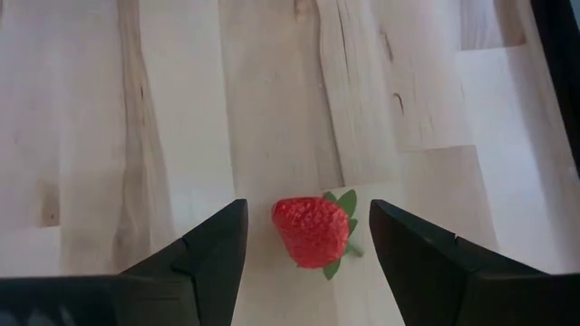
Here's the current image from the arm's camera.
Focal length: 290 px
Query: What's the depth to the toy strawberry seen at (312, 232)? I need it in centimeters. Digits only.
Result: 12.3
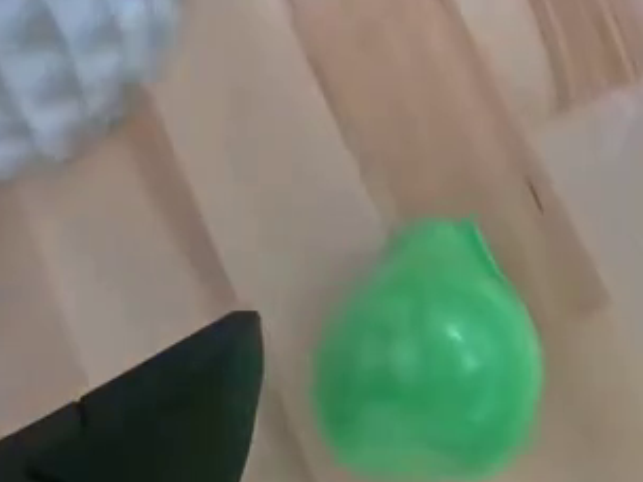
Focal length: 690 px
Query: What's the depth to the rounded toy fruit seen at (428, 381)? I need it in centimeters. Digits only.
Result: 13.0
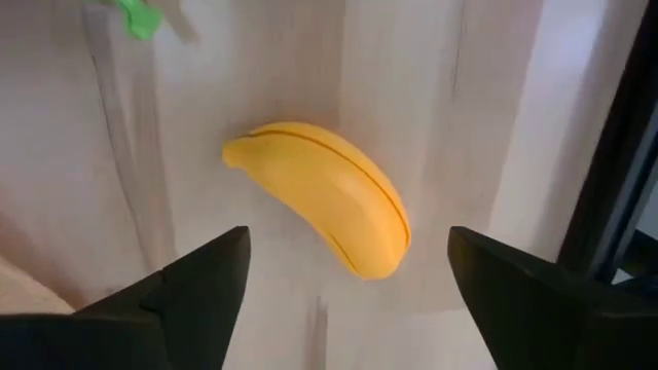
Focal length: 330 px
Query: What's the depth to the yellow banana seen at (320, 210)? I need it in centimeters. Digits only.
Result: 13.6
